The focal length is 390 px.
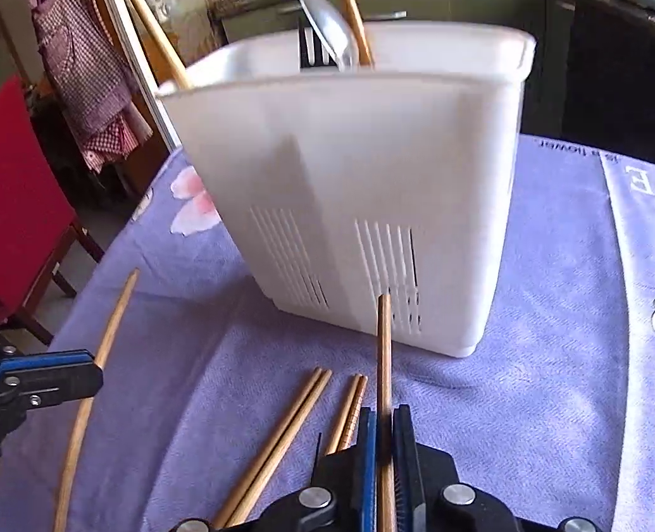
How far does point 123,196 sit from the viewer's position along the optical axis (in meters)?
2.088

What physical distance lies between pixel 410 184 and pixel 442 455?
80 millimetres

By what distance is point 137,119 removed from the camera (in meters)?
1.094

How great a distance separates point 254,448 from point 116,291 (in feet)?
0.678

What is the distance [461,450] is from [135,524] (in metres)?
0.188

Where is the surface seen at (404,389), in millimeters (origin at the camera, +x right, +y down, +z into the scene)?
(39, 63, 191)

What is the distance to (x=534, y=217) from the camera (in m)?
0.254

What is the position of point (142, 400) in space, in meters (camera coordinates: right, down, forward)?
(-0.124, 0.082, 0.225)

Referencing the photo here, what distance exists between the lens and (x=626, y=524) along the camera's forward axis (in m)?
0.110

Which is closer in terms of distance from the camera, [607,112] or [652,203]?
[652,203]

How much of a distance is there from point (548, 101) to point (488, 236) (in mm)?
1653

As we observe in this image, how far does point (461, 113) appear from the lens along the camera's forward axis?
0.295 ft

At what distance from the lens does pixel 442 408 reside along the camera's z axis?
178mm

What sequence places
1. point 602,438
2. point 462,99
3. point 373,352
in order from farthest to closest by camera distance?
point 373,352 → point 602,438 → point 462,99

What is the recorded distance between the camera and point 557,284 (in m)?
0.211

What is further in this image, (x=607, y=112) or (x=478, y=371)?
(x=607, y=112)

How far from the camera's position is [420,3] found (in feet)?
3.736
